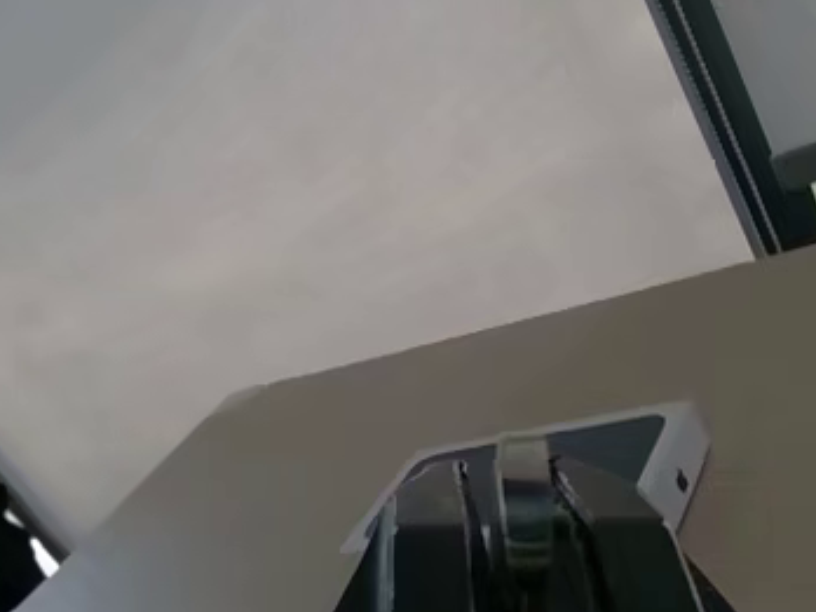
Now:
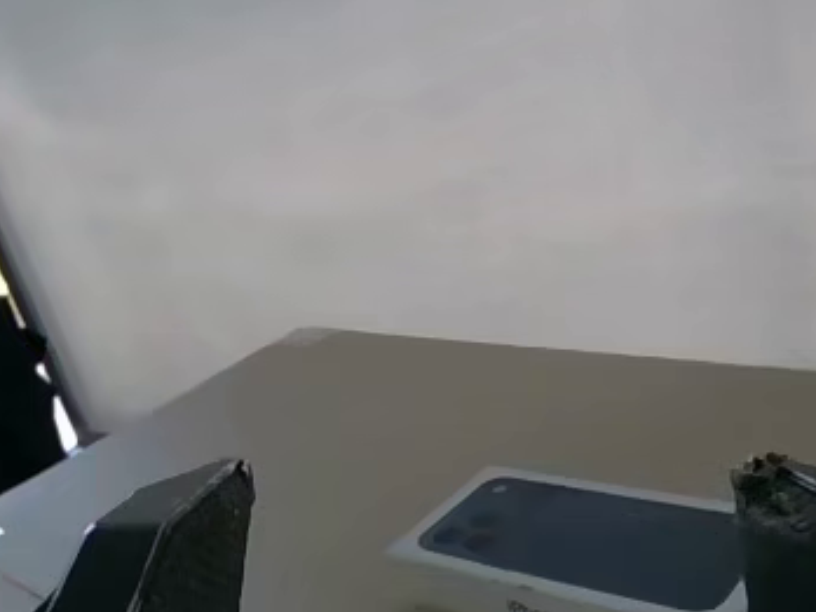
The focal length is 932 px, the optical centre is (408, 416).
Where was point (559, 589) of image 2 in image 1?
hidden
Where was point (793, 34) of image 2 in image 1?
out of view
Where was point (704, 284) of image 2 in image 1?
[583, 237]
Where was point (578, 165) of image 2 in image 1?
[436, 166]
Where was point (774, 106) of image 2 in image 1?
[588, 58]
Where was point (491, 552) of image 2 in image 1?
hidden
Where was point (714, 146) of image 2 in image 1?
[548, 110]
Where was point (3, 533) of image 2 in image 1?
out of view
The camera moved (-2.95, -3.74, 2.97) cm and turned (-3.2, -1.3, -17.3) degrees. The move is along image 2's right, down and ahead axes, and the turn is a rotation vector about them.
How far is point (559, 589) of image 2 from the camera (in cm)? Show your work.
Same point in image 1: hidden, so can't triangulate
Estimated depth ≈ 39.9 cm
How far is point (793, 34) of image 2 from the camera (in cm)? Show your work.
Same point in image 1: out of view, so can't triangulate
Estimated depth ≈ 66.4 cm
